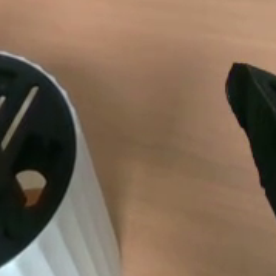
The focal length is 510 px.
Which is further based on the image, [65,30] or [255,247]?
[65,30]

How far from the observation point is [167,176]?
46.1 centimetres

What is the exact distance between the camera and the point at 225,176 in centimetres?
46.1

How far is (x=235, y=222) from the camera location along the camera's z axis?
438 millimetres

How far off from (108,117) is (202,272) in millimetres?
162

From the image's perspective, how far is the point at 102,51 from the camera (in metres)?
0.55

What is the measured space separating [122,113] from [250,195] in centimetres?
13.2

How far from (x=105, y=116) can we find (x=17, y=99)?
229mm

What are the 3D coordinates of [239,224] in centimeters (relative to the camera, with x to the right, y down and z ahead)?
(7.4, 6.6, 43.7)

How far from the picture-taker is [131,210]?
0.44 meters

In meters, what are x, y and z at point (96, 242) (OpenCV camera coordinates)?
(-0.025, 0.060, 0.302)

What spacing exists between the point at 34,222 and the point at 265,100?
148mm

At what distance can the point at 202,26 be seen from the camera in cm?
55.7

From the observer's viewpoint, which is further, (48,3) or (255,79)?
(48,3)

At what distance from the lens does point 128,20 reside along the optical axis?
0.57 metres

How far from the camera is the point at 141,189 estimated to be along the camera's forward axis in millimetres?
455
